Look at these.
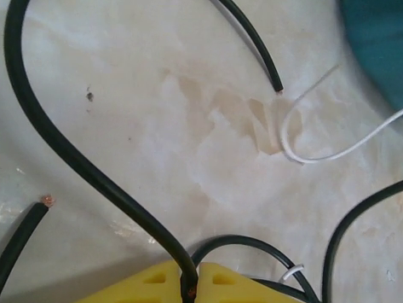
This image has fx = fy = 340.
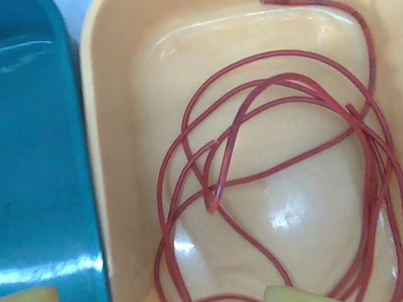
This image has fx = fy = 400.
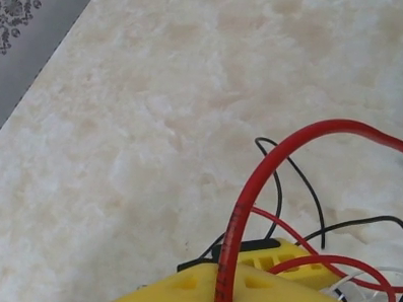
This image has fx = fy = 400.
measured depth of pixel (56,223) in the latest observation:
48.7 centimetres.
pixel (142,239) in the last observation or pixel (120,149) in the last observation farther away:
Pixel (120,149) in the last observation.
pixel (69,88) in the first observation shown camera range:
8.2 centimetres.
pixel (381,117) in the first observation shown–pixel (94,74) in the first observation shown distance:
21.4 centimetres.
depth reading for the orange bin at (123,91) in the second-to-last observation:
22.4 centimetres.
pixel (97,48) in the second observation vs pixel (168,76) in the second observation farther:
Pixel (168,76) in the second observation.
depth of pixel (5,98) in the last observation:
65.9 centimetres.
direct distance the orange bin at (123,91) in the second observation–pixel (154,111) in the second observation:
2.7 centimetres.
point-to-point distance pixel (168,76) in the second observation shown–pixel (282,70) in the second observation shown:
6.8 centimetres.
